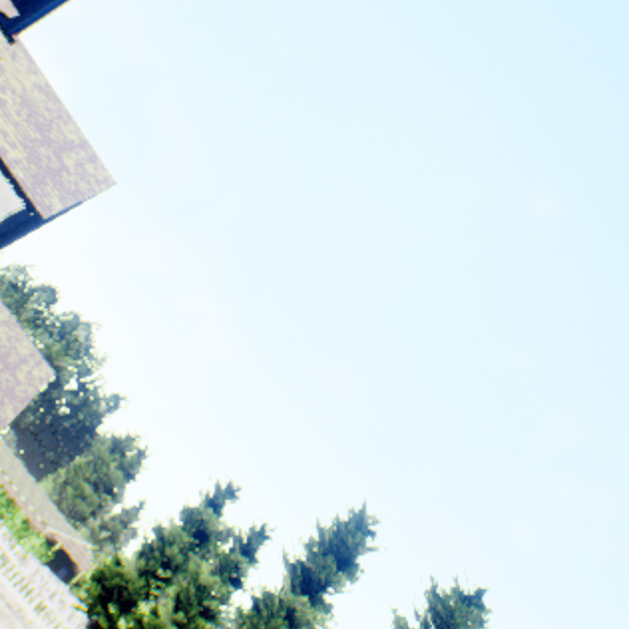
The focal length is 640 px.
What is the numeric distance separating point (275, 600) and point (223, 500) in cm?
1516

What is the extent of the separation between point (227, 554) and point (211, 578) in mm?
1697

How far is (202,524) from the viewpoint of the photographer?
161 ft

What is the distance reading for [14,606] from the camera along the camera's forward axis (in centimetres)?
1458

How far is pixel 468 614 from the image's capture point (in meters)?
28.3

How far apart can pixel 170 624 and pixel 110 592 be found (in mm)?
7291

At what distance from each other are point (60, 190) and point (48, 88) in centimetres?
600

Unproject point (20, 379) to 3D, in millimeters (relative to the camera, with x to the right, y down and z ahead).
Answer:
(-17597, 3196, 43790)

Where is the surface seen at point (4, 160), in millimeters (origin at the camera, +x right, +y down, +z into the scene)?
(-9903, -5322, 21804)

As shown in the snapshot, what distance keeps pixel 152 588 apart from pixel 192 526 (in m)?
4.04

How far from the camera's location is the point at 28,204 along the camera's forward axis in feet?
72.3

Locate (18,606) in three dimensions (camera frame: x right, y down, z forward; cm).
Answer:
(-550, 532, 1460)

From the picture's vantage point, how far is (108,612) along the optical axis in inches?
1805

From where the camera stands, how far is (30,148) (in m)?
23.6

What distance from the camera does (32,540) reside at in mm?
83257

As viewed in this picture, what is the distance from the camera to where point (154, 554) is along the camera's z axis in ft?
157

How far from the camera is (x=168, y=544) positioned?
47.4 meters

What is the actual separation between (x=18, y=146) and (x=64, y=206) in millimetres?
2507
